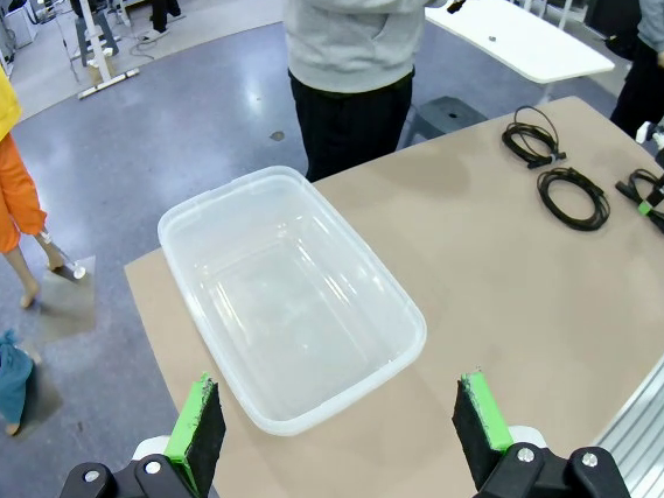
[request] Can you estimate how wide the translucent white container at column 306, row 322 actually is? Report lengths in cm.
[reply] ~21.2 centimetres
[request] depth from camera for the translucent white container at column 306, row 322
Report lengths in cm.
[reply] ~56.5 centimetres
